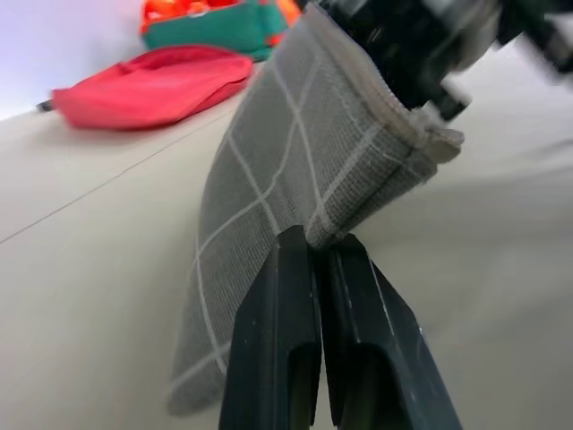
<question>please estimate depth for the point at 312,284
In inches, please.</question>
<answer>2.5 inches.</answer>
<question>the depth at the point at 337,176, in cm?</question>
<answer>7.3 centimetres.</answer>
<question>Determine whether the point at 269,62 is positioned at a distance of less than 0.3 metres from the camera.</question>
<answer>Yes.</answer>
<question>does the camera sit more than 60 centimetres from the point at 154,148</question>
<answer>No.</answer>
